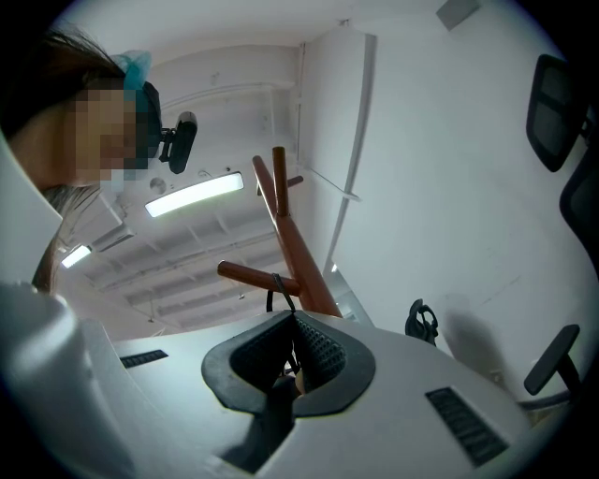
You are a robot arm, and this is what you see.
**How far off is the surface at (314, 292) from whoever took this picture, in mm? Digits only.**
128

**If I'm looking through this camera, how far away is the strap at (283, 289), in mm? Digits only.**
124

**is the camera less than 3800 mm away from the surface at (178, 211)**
yes

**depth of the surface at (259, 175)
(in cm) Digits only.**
29.5

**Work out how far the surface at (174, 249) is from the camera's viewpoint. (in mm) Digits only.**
2207

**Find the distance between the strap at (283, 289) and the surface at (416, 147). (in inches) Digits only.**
36.3

